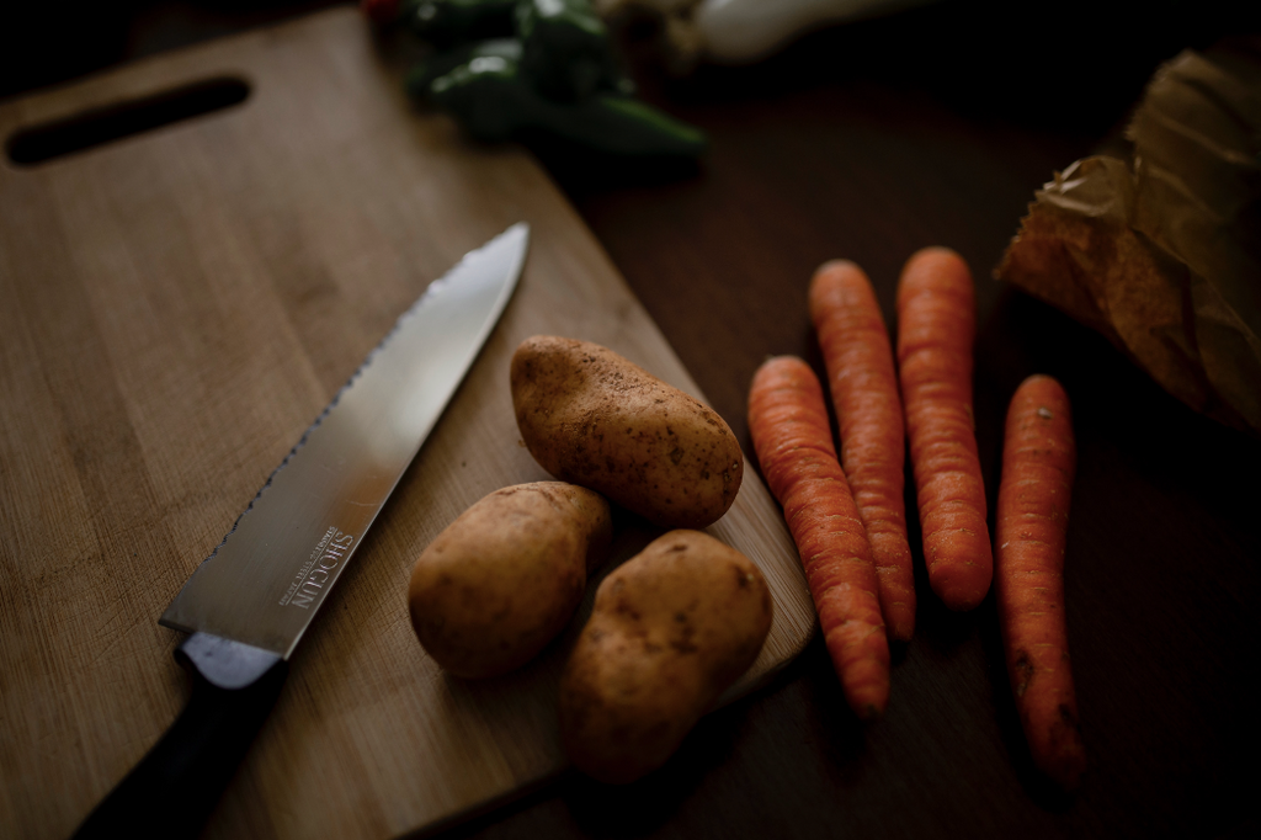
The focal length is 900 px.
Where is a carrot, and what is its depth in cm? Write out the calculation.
Pixel: (1037, 573)
Edge pixels: (1033, 376), (1052, 777)
Span in pixels = sqrt((1052 - 1033)^2 + (777 - 376)^2) = 401 px
True span ≈ 15.4 cm
Depth = focal length * true span / span in pixels = 900 * 15.4 / 401 = 34.6 cm
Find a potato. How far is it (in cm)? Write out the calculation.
Pixel: (659, 652)
Edge pixels: (580, 769), (732, 548)
Span in pixels = sqrt((732 - 580)^2 + (769 - 548)^2) = 268 px
True span ≈ 8.4 cm
Depth = focal length * true span / span in pixels = 900 * 8.4 / 268 = 28.2 cm
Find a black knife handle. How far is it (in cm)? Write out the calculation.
Pixel: (196, 744)
Edge pixels: (129, 838), (259, 648)
Span in pixels = sqrt((259 - 129)^2 + (838 - 648)^2) = 230 px
True span ≈ 7.4 cm
Depth = focal length * true span / span in pixels = 900 * 7.4 / 230 = 29.0 cm
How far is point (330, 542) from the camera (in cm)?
33.6
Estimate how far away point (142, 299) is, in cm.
43.4
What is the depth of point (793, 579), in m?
0.35
